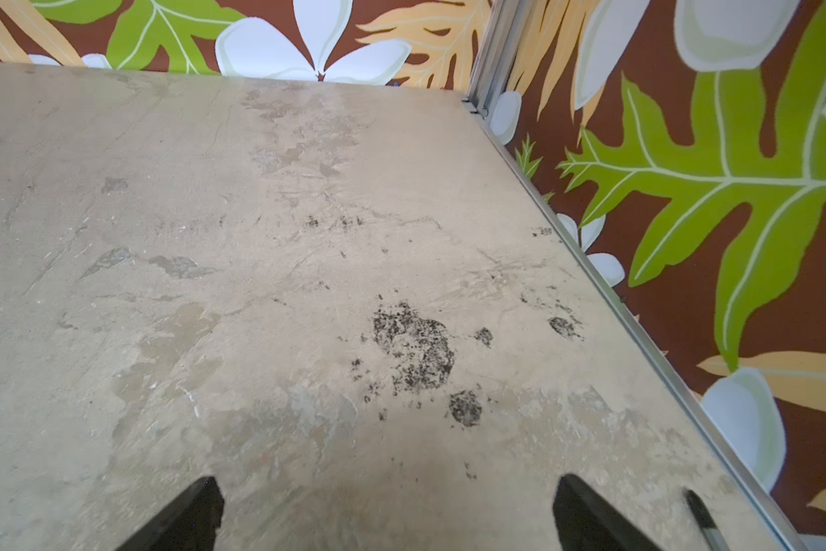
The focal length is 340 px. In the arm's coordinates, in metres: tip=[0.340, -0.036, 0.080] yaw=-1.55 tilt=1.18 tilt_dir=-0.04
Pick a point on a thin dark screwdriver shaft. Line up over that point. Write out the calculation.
Thin dark screwdriver shaft: pixel (713, 545)
Going straight down, the gripper lands at: (363, 536)
Gap right in the picture ≈ 0.168 m
Gap up in the picture ≈ 0.002 m
Picture right, in the arm's axes = (cos(yaw), sin(yaw)) = (cos(-1.55), sin(-1.55)) = (0.021, -1.000)
Picture up, in the arm's axes = (-sin(yaw), cos(yaw)) = (1.000, 0.021)
Move = gap right · picture right + gap up · picture up = 0.168 · (0.021, -1.000) + 0.002 · (1.000, 0.021) = (0.006, -0.168) m
Target = tip + move = (0.340, -0.036) + (0.006, -0.168) = (0.346, -0.204) m
Length of the move = √(0.006² + (-0.168)²) = 0.168 m
Lined up already (within 0.02 m)? 0.168 ≥ 0.02, so no
